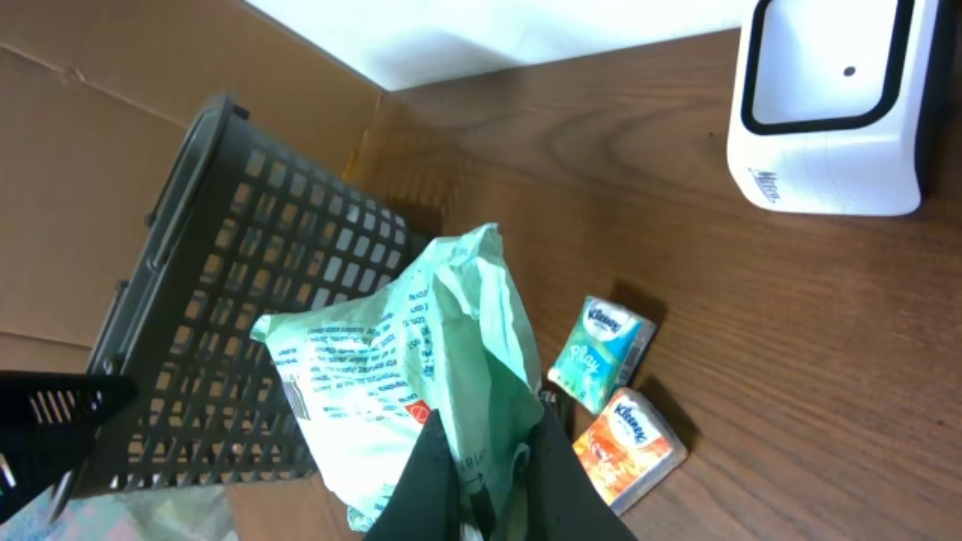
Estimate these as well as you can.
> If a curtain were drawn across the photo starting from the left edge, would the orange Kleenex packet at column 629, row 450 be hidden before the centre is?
No.
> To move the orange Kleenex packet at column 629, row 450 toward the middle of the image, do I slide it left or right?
Left.
